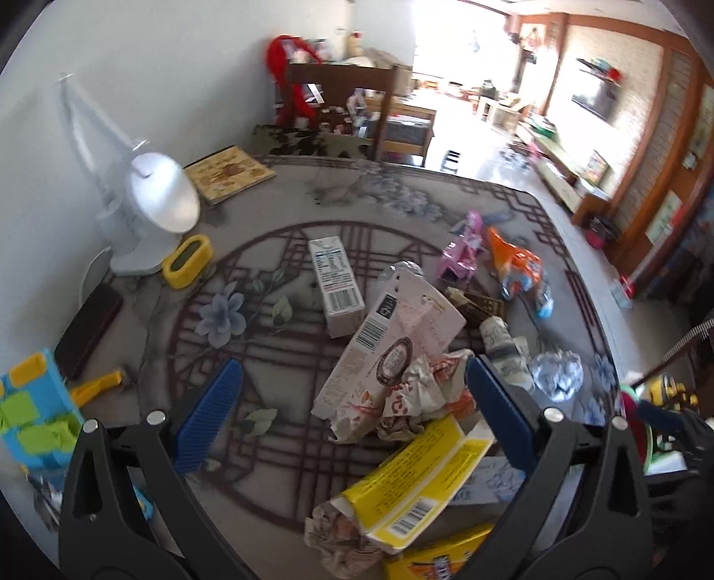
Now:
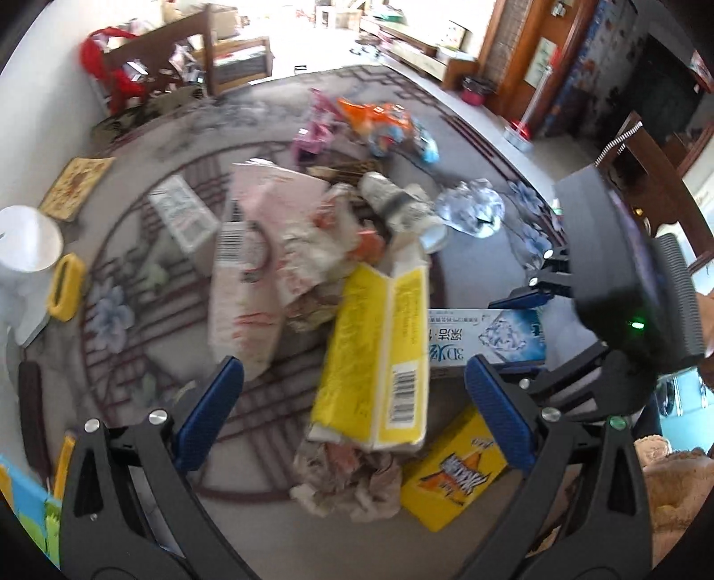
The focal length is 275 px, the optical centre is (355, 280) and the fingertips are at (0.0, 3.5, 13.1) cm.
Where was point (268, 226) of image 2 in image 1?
[414, 347]
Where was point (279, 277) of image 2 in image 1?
[390, 395]
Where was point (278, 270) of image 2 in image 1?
[394, 390]
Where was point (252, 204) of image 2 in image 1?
[410, 319]
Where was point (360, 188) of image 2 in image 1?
[482, 328]
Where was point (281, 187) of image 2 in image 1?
[435, 313]
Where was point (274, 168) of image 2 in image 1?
[431, 288]
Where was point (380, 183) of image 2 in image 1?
[500, 329]
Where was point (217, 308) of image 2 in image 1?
[335, 376]
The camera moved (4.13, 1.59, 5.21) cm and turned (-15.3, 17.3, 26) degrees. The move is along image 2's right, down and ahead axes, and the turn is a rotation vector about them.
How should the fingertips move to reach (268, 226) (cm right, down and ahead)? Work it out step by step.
Same point in image 1: (414, 347)
Lens distortion: too large to triangulate
Estimated depth ≈ 18.7 cm
Right of the camera ≈ -6.1 cm
Down from the camera ≈ -3.8 cm
Offset = (right, down, depth) - fingertips = (-6.1, -3.8, 18.7) - (0.0, 3.5, 13.1) = (-6.1, -7.3, 5.6) cm
Is that point where the fingertips would close? no
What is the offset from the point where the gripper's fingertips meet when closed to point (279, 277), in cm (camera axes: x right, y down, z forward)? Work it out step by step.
Same point in image 1: (390, 395)
Lens distortion: too large to triangulate
Estimated depth ≈ 18.4 cm
Right of the camera = (x - centre x) × depth / focal length = (279 - 355) × 18.4 / 275 = -5.1 cm
Down from the camera = (y - centre y) × depth / focal length = (277 - 280) × 18.4 / 275 = -0.2 cm
Offset = (right, down, depth) - fingertips = (-5.1, -0.2, 18.4) - (0.0, 3.5, 13.1) = (-5.1, -3.7, 5.3) cm
Is that point where the fingertips would close? no
